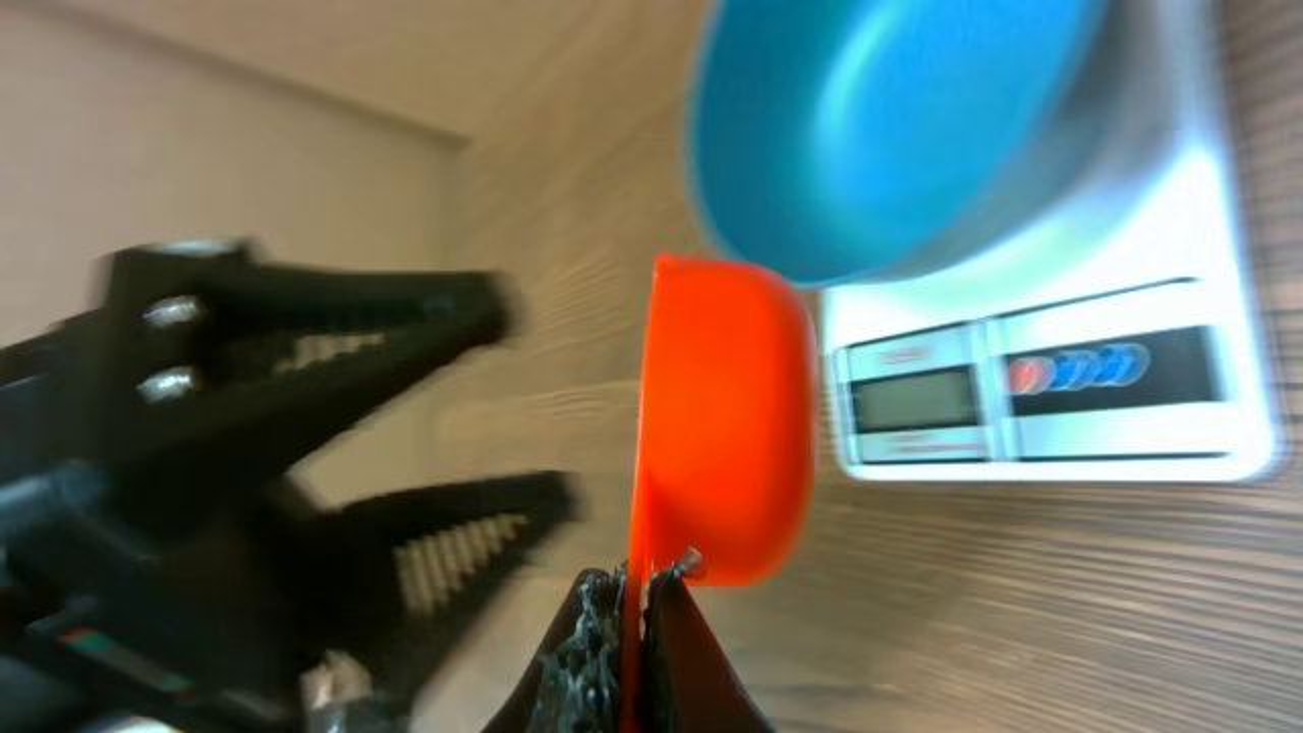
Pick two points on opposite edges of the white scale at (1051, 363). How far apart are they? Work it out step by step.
Real size ≈ 15.3 cm
Edges: (823, 297), (1239, 230)
Size in the image = √((1239 - 823)² + (297 - 230)²) = 421 px
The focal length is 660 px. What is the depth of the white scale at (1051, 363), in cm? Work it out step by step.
Distance from the camera = focal length · real size / size in the image = 660 · 15.3 / 421 = 24.0 cm
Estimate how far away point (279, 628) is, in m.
0.14
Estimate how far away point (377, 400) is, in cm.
12.4
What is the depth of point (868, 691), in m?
0.30
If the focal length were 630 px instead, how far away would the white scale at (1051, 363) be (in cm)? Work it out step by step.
Distance from the camera = focal length · real size / size in the image = 630 · 15.3 / 421 = 22.9 cm
